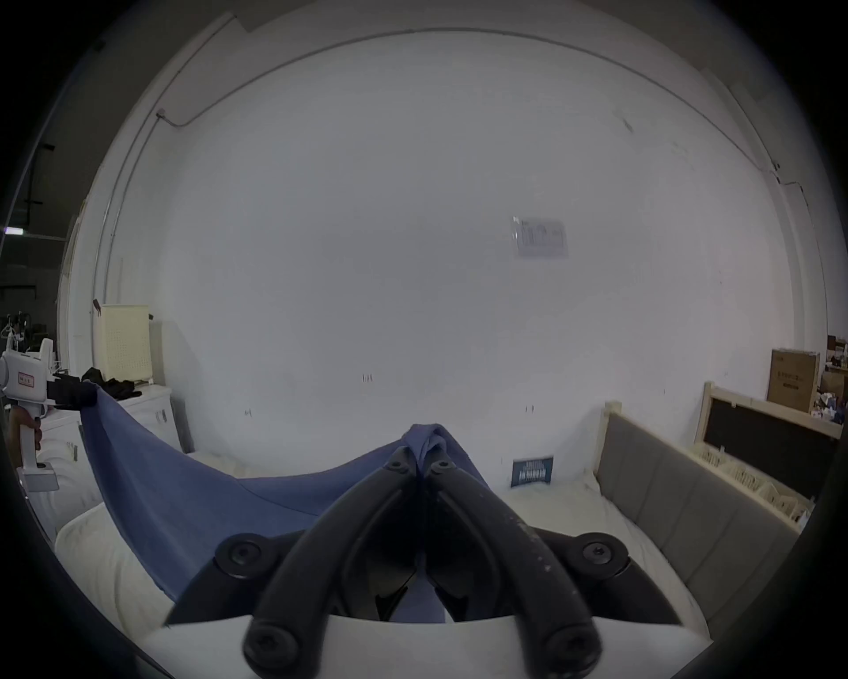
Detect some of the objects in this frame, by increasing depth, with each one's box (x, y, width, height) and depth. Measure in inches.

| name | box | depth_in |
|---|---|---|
| white pillow | [501, 471, 209, 168] | 25.7 |
| dark blue box | [511, 457, 42, 30] | 35.4 |

